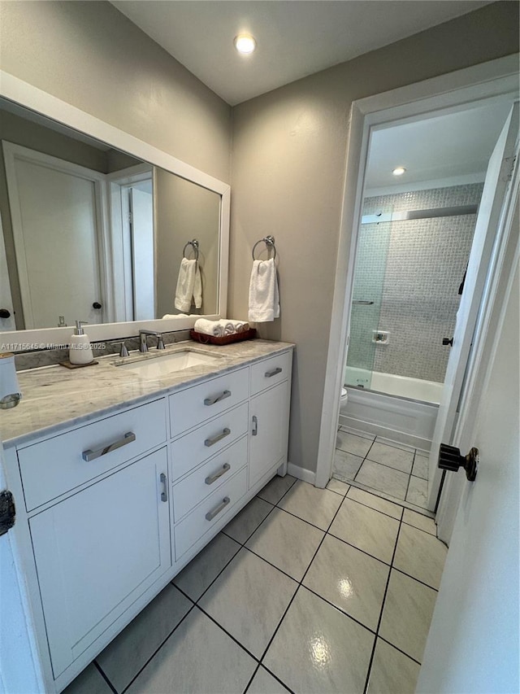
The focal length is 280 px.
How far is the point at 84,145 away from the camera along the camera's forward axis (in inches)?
47.2

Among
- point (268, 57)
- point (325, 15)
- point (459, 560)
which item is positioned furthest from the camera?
point (268, 57)

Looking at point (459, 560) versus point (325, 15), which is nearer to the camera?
point (459, 560)

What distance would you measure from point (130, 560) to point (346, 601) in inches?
35.3

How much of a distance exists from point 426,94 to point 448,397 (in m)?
1.48

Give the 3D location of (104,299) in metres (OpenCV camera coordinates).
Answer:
(-0.76, -0.23, 1.36)

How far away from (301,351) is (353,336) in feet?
5.42

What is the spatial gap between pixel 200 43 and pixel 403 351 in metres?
2.83

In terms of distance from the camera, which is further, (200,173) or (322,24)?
(200,173)

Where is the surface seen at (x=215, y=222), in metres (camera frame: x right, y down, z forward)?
(-0.29, -0.82, 1.84)

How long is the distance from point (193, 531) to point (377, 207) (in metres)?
3.20

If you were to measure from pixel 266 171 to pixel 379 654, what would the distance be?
7.69 ft

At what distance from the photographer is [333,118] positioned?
147 cm

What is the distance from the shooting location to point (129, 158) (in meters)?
1.35

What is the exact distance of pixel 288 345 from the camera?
1.73m

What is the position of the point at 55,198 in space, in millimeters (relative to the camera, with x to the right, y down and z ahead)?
(-848, -617, 1154)

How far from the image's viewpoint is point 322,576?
49.7 inches

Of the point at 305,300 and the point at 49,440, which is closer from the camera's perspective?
the point at 49,440

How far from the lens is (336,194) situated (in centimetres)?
151

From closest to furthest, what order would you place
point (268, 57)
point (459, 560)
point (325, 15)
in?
point (459, 560) → point (325, 15) → point (268, 57)

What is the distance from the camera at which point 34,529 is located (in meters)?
0.69

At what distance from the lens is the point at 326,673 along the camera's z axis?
0.95 metres

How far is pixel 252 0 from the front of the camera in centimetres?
114
